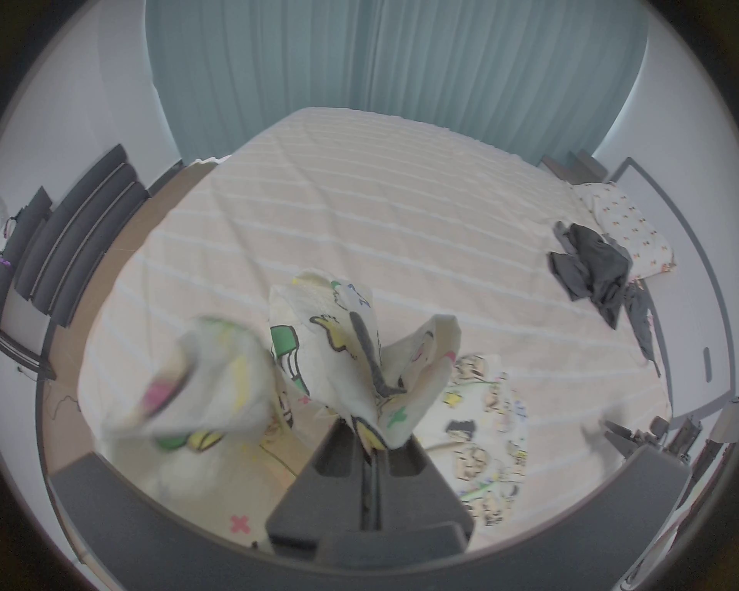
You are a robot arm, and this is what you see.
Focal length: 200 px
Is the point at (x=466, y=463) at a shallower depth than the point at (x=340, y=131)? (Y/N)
Y
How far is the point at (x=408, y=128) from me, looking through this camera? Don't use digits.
twenty-nine inches
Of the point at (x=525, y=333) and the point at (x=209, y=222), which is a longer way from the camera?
the point at (x=209, y=222)
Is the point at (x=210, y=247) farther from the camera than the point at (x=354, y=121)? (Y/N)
N
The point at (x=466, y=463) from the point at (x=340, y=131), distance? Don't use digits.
thirty-eight inches
